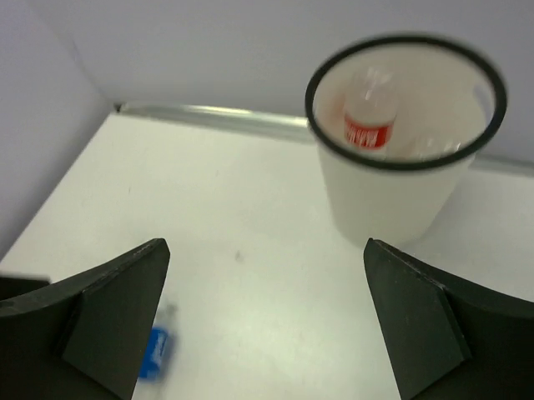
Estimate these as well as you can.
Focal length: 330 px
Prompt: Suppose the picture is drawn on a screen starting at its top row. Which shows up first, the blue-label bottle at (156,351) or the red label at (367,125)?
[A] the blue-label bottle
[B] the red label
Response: [B]

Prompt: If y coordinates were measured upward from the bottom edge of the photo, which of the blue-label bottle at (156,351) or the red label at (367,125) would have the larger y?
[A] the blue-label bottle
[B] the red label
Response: [B]

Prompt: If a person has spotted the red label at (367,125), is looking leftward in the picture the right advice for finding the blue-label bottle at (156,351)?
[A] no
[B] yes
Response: [B]

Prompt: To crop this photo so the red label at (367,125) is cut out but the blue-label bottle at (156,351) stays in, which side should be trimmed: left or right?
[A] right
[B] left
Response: [A]

